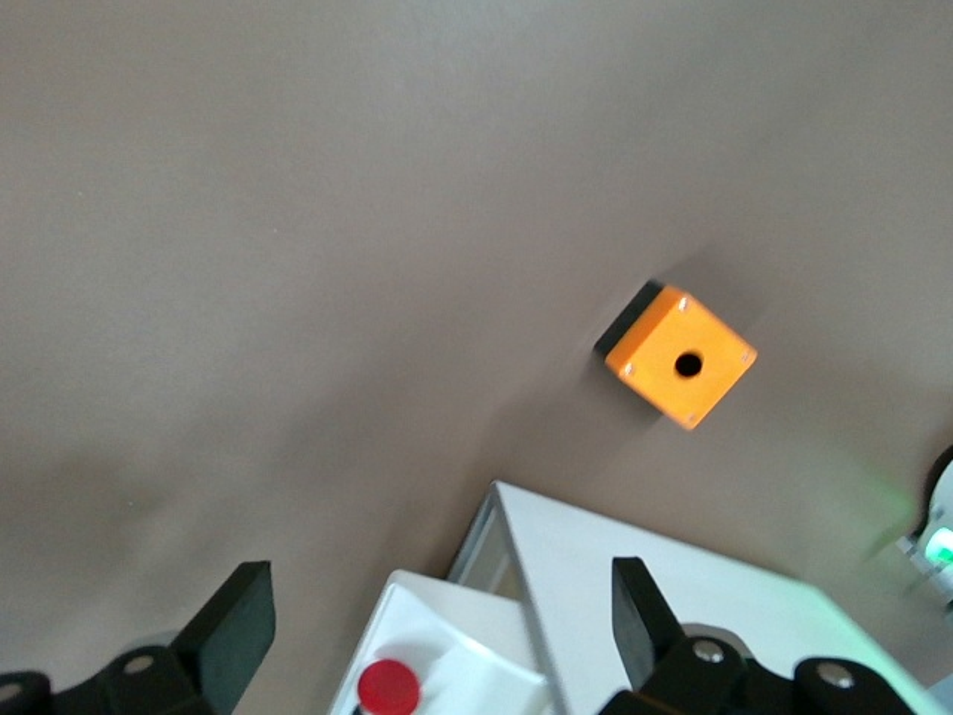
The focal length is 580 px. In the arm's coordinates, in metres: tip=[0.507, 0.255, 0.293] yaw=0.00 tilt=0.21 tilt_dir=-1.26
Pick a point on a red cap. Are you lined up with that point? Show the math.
Red cap: pixel (389, 685)
Going straight down, the gripper lands at: (435, 316)
Error right in the image ≈ -0.034 m
Error up in the image ≈ -0.181 m
Image right, in the arm's axes = (cos(yaw), sin(yaw)) = (cos(0.00), sin(0.00)) = (1.000, 0.000)
Image up, in the arm's axes = (-sin(yaw), cos(yaw)) = (0.000, 1.000)
Move = error right × image right + error up × image up = -0.034 × (1.000, 0.000) + (-0.181) × (0.000, 1.000) = (-0.034, -0.181) m
New position = tip + move = (0.507, 0.255) + (-0.034, -0.181) = (0.473, 0.074) m
Distance to move = √((-0.034)² + (-0.181)²) = 0.184 m
Lined up (within 0.02 m)? 0.184 ≥ 0.02, so no
